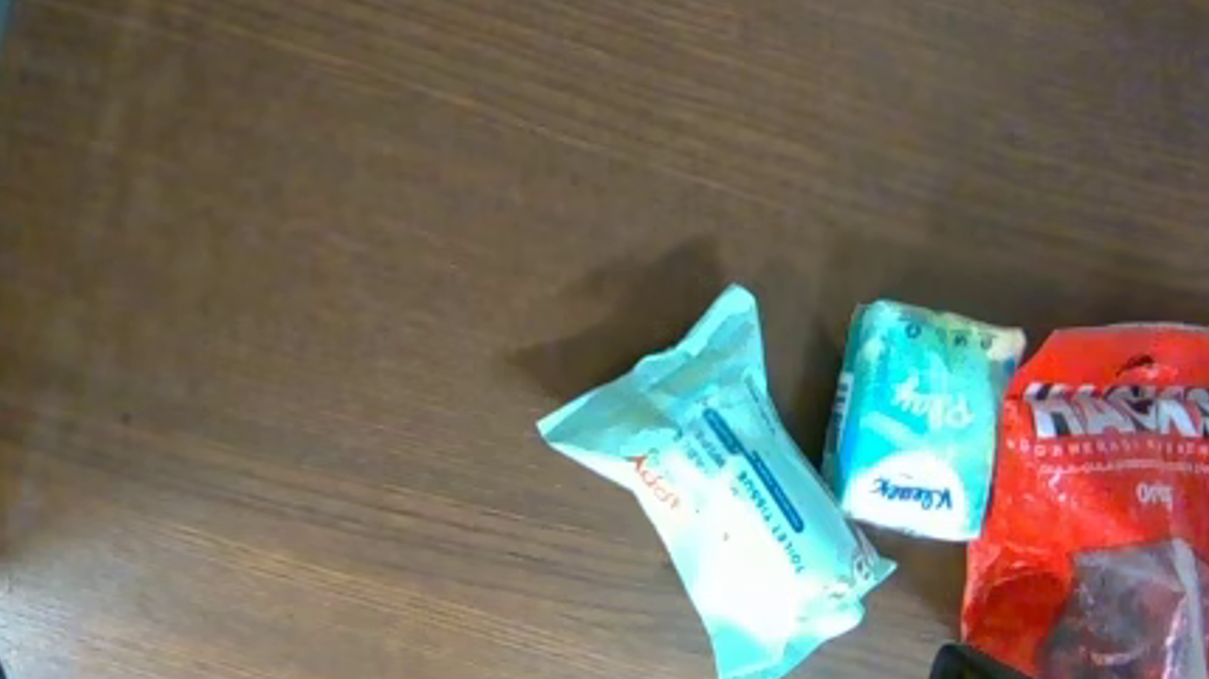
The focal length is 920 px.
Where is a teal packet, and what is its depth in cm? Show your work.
Position in the image: (677, 432)
Opposite edges: (643, 359), (838, 635)
Apparent span = √((838 - 643)² + (635 - 359)²) = 338 px
True span ≈ 11.5 cm
Distance = focal length × true span / apparent span = 920 × 11.5 / 338 = 31.3 cm
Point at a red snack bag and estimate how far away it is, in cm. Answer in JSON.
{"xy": [1108, 547], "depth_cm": 30.4}
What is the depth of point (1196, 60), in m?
0.323
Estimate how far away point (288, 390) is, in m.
0.346
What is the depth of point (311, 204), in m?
0.339
